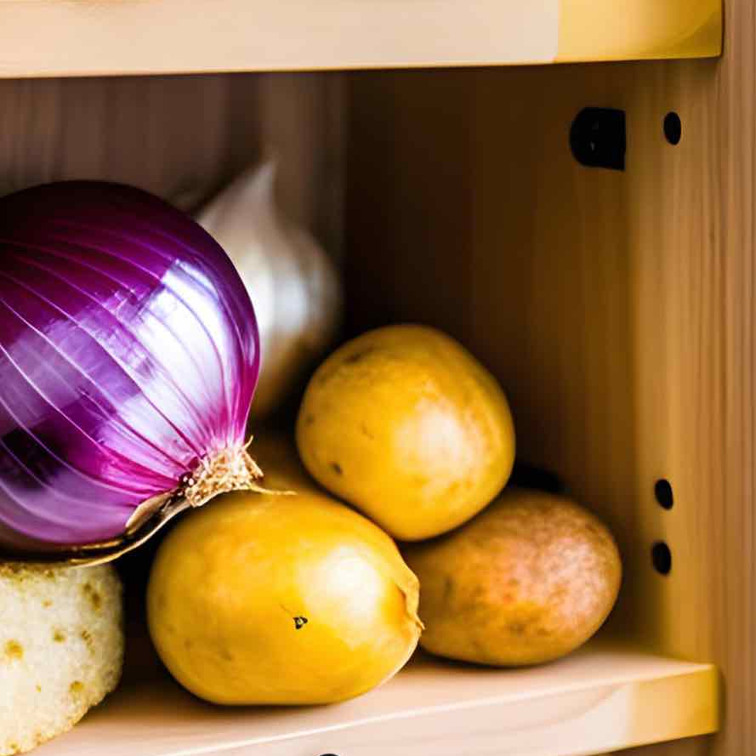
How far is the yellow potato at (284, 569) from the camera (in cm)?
73.4
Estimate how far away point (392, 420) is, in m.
0.779
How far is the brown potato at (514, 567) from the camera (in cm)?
77.0
